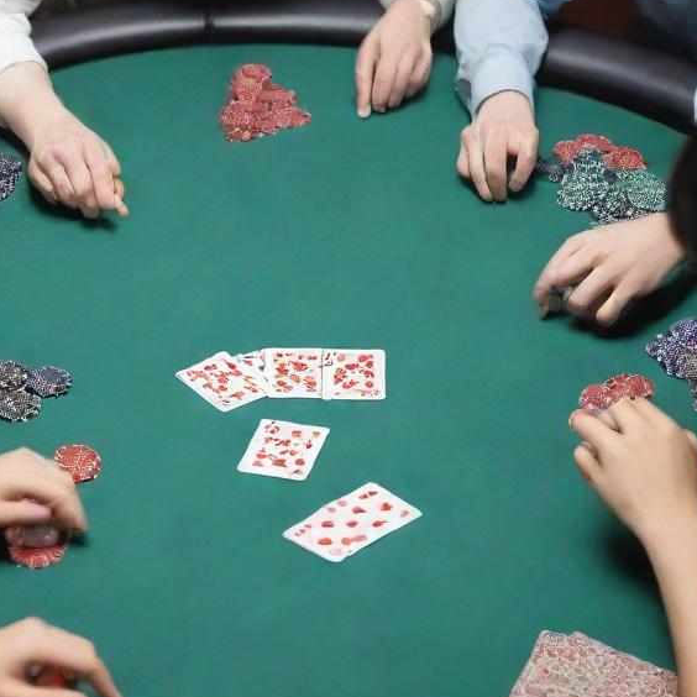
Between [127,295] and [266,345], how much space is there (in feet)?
0.78

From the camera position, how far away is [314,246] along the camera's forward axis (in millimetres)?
2237

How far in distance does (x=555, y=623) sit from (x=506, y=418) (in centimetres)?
36

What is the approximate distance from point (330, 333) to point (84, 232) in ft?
1.53

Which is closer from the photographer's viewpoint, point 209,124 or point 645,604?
point 645,604

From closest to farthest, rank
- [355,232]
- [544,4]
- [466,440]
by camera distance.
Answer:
1. [466,440]
2. [355,232]
3. [544,4]

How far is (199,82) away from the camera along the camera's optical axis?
8.71 ft

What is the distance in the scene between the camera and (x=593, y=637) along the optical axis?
1610 mm

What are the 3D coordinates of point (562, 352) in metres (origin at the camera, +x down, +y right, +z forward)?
(0.01, 0.29, 2.05)

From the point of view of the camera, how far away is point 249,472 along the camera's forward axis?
181 cm

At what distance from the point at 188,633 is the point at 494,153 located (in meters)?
1.05

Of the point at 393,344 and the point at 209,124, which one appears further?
the point at 209,124

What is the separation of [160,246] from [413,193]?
1.38 ft

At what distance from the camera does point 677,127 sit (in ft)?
8.45

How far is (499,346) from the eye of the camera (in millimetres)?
2045

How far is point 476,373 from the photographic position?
6.53ft

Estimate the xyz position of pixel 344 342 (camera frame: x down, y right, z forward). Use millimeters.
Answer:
(-8, -6, 2035)

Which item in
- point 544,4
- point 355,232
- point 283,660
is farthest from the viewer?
point 544,4

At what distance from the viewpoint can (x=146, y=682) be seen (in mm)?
1535

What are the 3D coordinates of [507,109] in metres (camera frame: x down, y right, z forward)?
(-0.39, 0.26, 2.46)

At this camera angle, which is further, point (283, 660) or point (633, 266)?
point (633, 266)

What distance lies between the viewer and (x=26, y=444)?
6.06 ft

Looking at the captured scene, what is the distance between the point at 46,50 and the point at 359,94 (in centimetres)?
59
